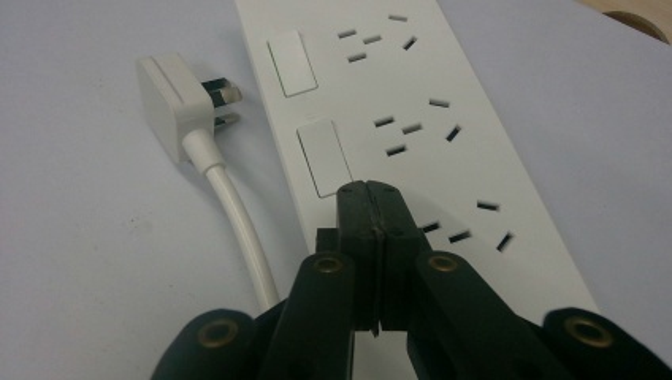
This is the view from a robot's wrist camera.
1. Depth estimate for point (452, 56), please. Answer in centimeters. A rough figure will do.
Its depth is about 14 cm.
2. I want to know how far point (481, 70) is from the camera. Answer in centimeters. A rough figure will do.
That's 17 cm.
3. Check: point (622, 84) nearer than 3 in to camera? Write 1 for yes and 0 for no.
0
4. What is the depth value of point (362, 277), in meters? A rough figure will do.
Roughly 0.08 m from the viewpoint.
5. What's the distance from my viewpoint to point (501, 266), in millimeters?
Looks like 116 mm.
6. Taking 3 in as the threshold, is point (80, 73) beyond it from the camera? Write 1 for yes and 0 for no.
1
